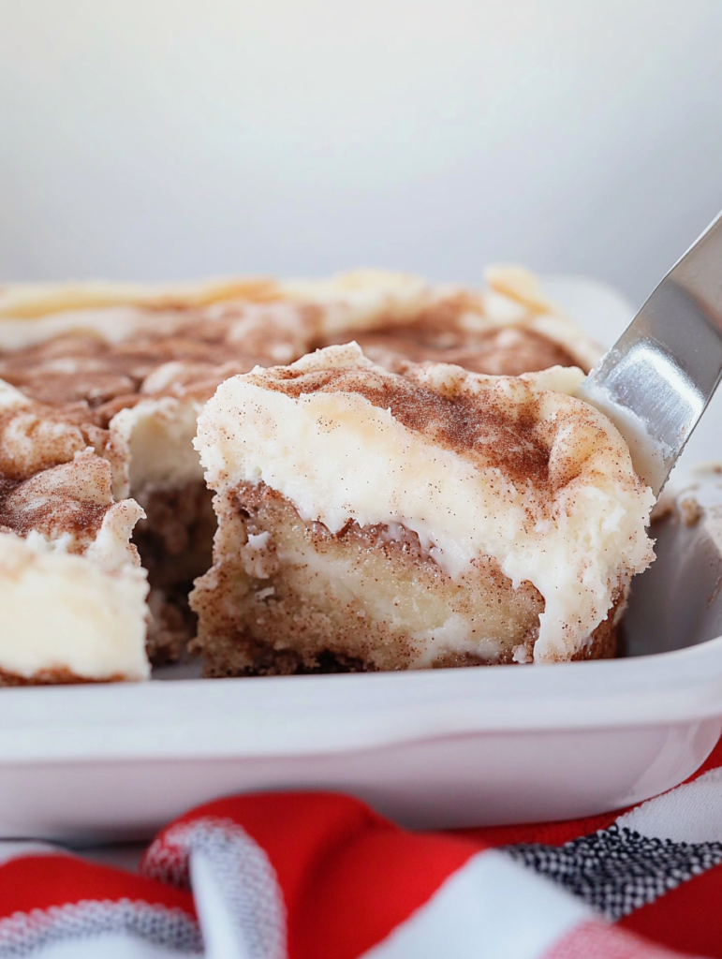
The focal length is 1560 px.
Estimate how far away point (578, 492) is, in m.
0.26
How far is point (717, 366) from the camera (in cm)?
27.1
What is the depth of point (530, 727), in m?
0.22
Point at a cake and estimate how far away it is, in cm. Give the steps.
Position in the image: (413, 520)
Edges: (217, 520), (647, 520)
Apparent size = 647 - 217 = 430 px
Actual size ≈ 7.5 cm
Distance = focal length * actual size / apparent size = 1560 * 7.5 / 430 = 27.2 cm
